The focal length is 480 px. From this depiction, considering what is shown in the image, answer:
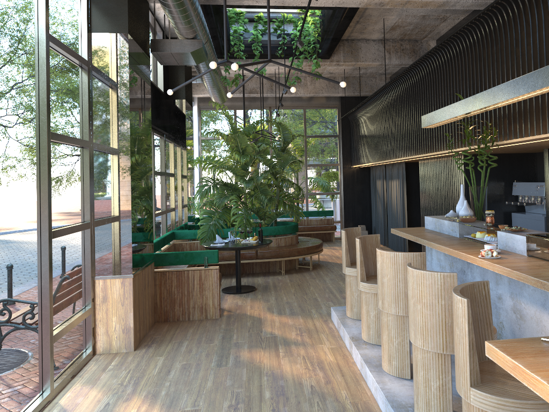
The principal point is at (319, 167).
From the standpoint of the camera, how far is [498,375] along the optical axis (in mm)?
2313

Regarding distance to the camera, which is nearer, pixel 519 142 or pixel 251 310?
pixel 519 142

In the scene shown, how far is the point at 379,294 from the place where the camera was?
383cm

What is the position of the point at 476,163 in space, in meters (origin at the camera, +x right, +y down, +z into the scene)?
(2.44, -0.07, 7.41)

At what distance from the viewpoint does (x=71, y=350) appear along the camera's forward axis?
4363 millimetres

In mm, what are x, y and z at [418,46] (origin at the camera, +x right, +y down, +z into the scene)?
(1972, -2435, 9546)

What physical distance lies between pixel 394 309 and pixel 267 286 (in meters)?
4.36

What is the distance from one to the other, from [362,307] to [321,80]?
8919 mm

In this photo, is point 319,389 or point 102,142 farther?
point 102,142

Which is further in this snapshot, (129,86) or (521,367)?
(129,86)

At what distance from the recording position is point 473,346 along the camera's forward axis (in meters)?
2.21

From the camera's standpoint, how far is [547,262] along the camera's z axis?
343 centimetres

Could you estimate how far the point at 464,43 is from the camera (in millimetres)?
6018

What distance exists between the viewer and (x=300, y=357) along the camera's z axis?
15.0 ft

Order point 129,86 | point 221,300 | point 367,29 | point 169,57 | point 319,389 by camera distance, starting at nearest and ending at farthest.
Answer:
point 319,389, point 129,86, point 169,57, point 221,300, point 367,29

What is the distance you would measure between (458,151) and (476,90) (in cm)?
90

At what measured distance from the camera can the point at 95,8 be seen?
4909 mm

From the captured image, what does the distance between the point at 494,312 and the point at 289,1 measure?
431cm

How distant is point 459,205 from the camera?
17.4 ft

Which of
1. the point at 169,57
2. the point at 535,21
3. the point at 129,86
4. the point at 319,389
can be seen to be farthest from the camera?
the point at 169,57

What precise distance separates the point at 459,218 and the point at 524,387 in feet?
9.43

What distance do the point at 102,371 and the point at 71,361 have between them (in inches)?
12.0

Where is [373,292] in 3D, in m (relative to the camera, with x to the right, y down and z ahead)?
(0.50, 1.15, 4.39)
